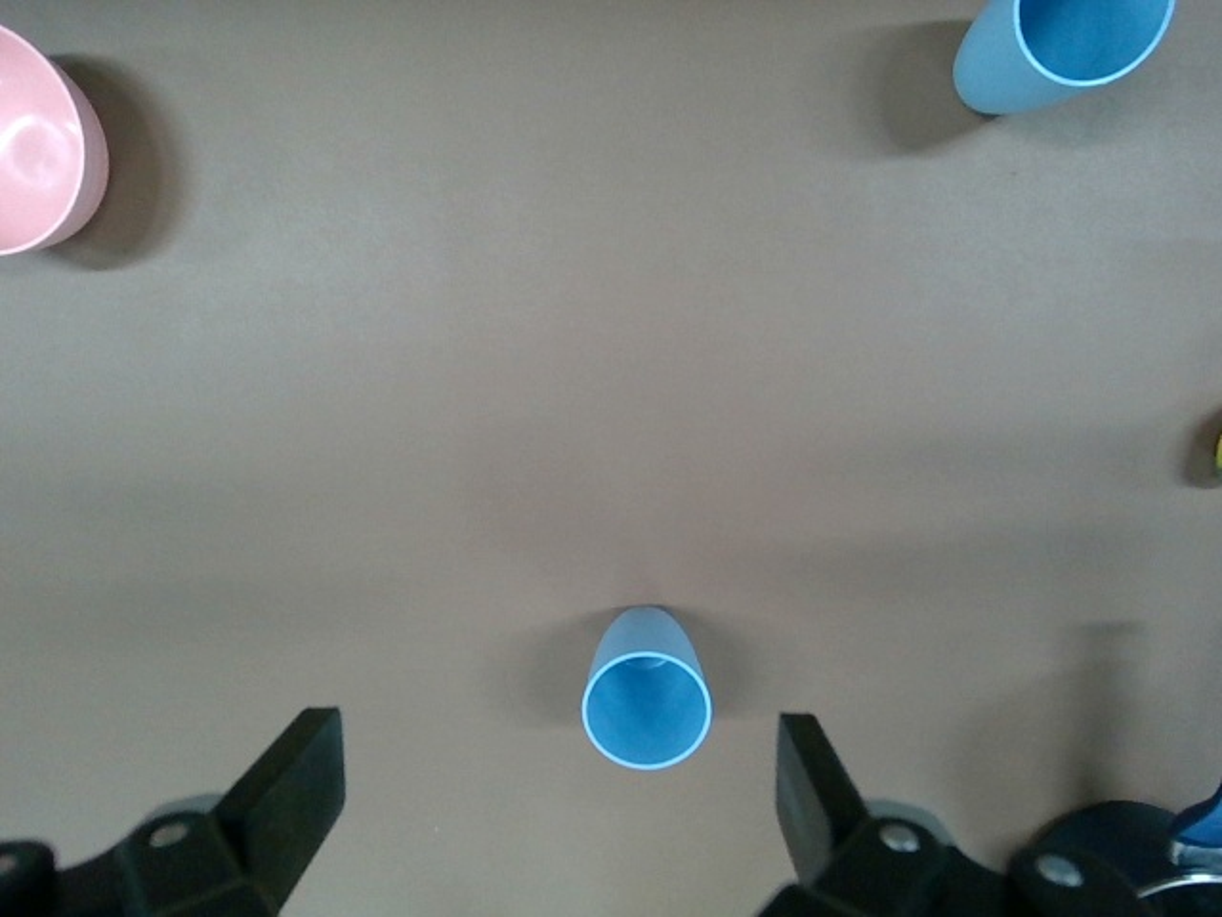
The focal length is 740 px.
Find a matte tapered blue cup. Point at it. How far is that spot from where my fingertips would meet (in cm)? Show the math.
Where the fingertips would meet: pixel (567, 730), depth ≈ 16.4 cm
Matte tapered blue cup: pixel (646, 705), depth ≈ 50.9 cm
Ahead = object depth - fingertip depth = 50.9 - 16.4 = 34.5 cm
Right of the fingertips ≈ 3.2 cm
Down from the fingertips ≈ 10.9 cm
Distance = √(ahead² + right² + down²) = √(34.5² + 3.2² + 10.9²) = 36.3 cm
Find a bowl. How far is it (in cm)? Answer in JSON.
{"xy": [52, 142], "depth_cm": 47.6}
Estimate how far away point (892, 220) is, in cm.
48.2
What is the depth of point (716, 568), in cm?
53.4
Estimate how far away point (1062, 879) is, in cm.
9.3
